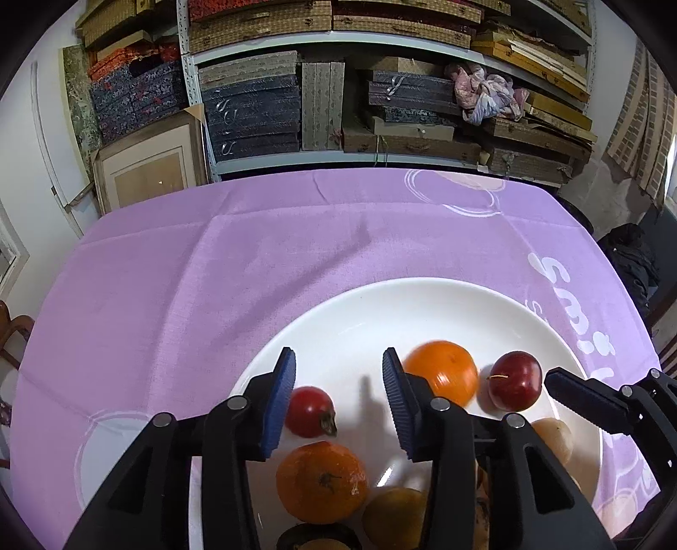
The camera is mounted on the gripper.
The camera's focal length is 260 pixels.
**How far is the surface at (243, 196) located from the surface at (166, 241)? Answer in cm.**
12.4 centimetres

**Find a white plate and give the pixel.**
(381, 309)

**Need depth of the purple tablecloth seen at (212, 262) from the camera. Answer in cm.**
24.5 centimetres

